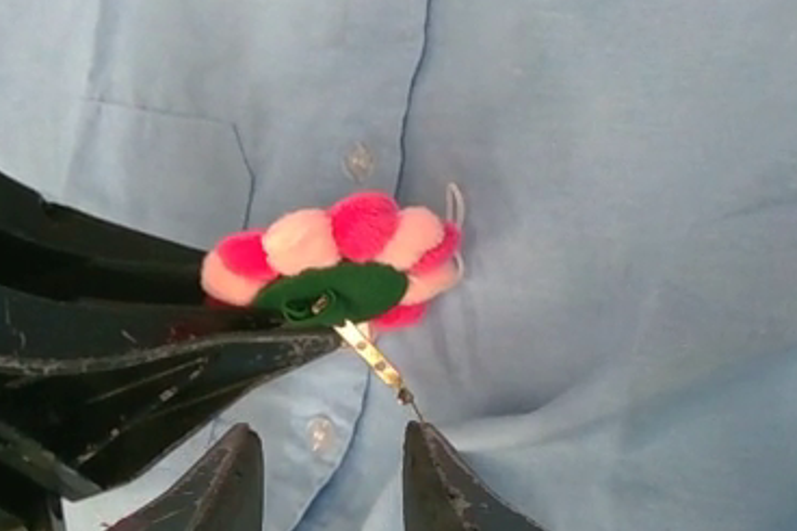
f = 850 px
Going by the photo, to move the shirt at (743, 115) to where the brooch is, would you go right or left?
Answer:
left
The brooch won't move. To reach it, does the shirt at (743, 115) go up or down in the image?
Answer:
down
